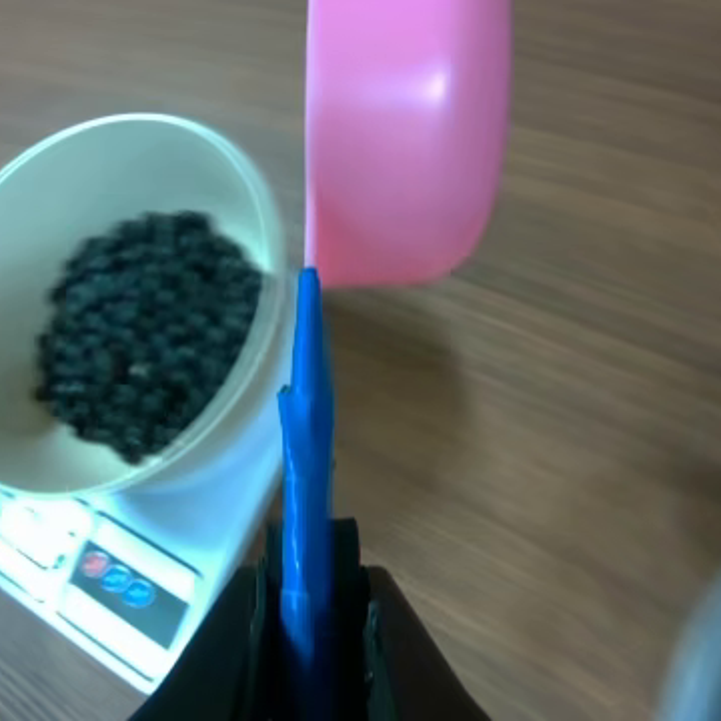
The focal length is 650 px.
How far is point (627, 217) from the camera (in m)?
0.31
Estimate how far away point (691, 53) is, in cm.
32.5
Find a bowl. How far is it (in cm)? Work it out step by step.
Pixel: (125, 167)
Endpoints: (100, 119), (100, 489)
Apparent size = 489 − 119 = 370 px
Physical size ≈ 16.5 cm
Depth = focal length × physical size ÷ apparent size = 650 × 16.5 ÷ 370 = 29.0 cm
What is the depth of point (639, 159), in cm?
31.7
